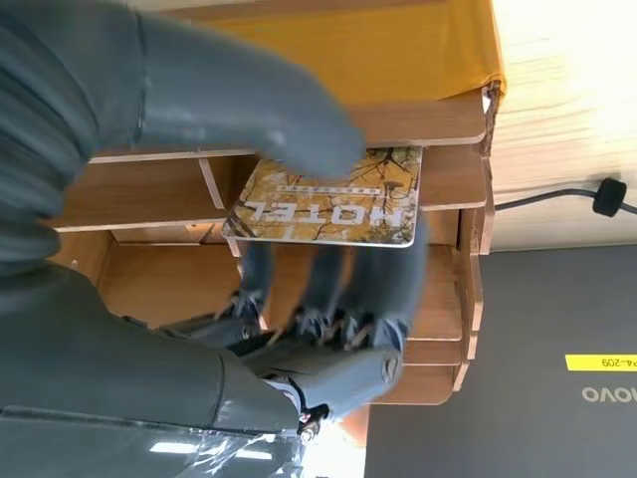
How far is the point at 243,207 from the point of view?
142 millimetres

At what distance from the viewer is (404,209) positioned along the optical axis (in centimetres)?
13.1

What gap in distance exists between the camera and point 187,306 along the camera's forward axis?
0.250m

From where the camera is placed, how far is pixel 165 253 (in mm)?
271

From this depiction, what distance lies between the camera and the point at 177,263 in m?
0.266

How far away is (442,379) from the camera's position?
25.1cm

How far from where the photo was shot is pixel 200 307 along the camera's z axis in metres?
0.248

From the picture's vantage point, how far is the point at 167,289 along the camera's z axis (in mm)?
258

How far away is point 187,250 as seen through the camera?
26.9 cm
